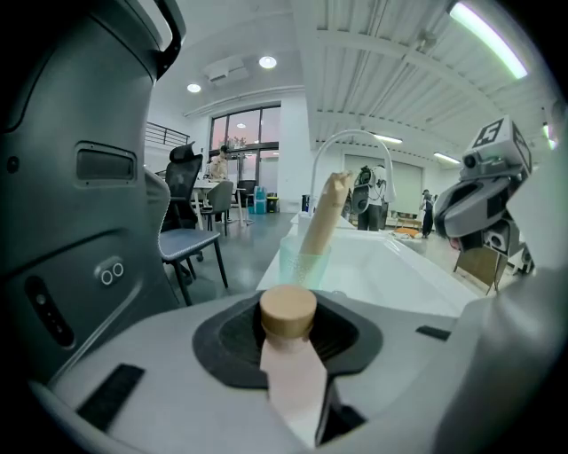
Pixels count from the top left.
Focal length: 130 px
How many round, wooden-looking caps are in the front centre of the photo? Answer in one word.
One
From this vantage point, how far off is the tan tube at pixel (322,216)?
0.13 metres.
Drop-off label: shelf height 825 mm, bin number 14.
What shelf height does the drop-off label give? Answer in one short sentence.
The label gives a shelf height of 825 mm.
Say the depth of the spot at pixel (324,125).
2.90 metres.
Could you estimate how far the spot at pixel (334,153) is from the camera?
4.15 metres.
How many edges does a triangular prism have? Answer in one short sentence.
A triangular prism has nine edges.
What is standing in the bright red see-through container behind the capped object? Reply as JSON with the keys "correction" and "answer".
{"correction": "The container is pale green, not bright red.", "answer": "a tan, tube-like object"}
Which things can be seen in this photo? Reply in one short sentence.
There are chairs, windows, ceiling lights, people, a white table, a pale green container and a pinkish object with a wood-coloured top.
